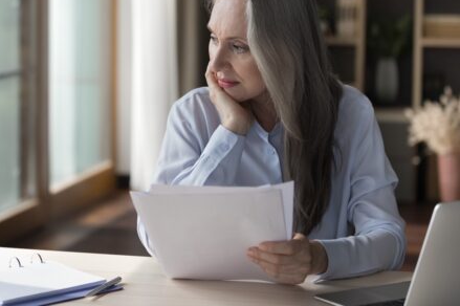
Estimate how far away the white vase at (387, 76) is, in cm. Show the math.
Opposite edges: (387, 57), (387, 101)
Actual size: about 25.9 cm
Size in pixels = 101 - 57 = 44 px
Focal length: about 1600 px
Depth = focal length * actual size / size in pixels = 1600 * 25.9 / 44 = 941.8 cm
